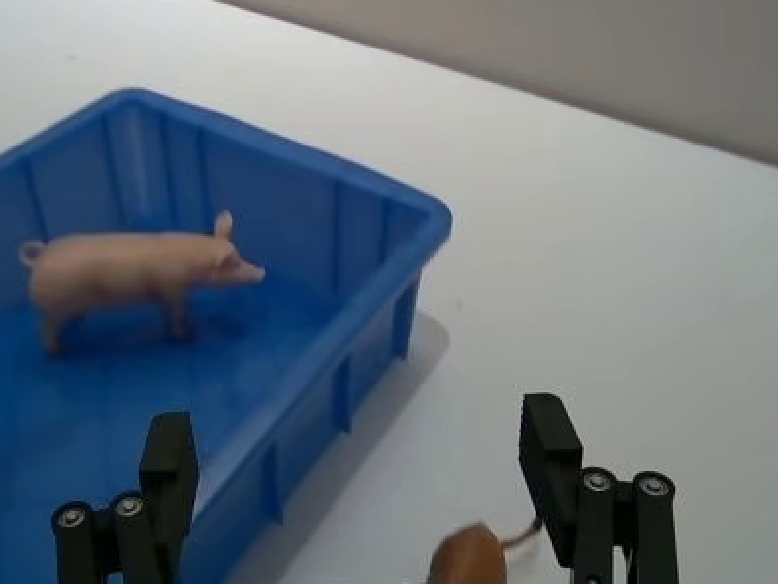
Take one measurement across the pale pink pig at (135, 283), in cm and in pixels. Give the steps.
True span: about 9.2 cm
Edge pixels: (31, 299), (258, 265)
Span in the image = sqrt((258 - 31)^2 + (299 - 265)^2) = 230 px
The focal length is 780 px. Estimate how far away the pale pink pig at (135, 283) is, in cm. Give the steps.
Distance = focal length * true span / span in the image = 780 * 9.2 / 230 = 31.2 cm
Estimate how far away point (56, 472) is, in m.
0.29
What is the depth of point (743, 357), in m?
0.34
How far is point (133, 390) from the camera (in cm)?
31.7
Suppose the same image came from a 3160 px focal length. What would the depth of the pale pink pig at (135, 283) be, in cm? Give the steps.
Distance = focal length * true span / span in the image = 3160 * 9.2 / 230 = 126.4 cm
